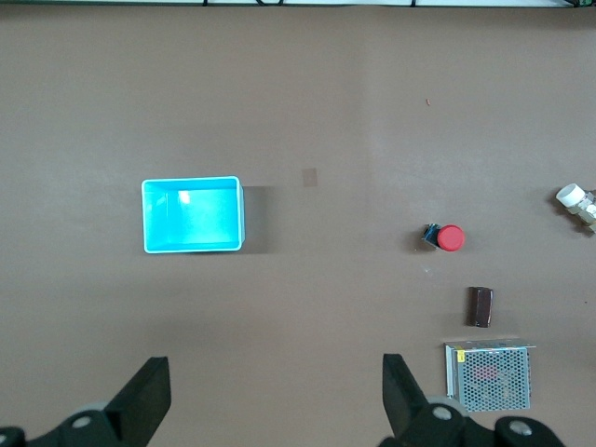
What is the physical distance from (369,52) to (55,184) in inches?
22.29

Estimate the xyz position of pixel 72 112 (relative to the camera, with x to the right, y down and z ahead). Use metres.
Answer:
(-0.381, -0.192, 0.596)

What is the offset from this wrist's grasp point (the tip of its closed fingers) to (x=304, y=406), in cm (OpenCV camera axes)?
(1.6, 24.0, 44.2)

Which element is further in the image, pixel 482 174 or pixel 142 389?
pixel 482 174

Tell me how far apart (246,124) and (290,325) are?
0.341m

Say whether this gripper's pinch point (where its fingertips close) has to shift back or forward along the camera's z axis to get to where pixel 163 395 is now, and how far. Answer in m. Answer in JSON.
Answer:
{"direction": "back", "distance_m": 0.021}

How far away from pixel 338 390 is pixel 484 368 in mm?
238

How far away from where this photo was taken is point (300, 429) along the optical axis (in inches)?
23.92

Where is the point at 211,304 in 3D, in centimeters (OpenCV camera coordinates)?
(-14.9, 13.0, 60.4)

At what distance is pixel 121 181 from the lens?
600mm

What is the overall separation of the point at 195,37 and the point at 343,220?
1.269 ft

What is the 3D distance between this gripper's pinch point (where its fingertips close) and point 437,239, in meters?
0.427

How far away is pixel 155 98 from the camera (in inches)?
23.39

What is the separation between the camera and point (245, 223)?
0.599 metres

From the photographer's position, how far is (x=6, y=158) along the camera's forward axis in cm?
60.1

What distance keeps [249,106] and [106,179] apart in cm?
26.8

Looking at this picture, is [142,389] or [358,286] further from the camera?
[358,286]

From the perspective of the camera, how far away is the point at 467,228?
59.3 cm

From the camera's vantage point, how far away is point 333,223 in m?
0.596

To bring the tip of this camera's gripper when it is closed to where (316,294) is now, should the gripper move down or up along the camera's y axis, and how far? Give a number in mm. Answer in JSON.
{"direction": "down", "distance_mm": 49}

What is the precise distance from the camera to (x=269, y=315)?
603mm

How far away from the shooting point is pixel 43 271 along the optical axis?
607mm

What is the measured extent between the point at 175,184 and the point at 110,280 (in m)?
0.202

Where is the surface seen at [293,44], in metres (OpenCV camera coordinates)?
(-0.012, -0.300, 0.587)
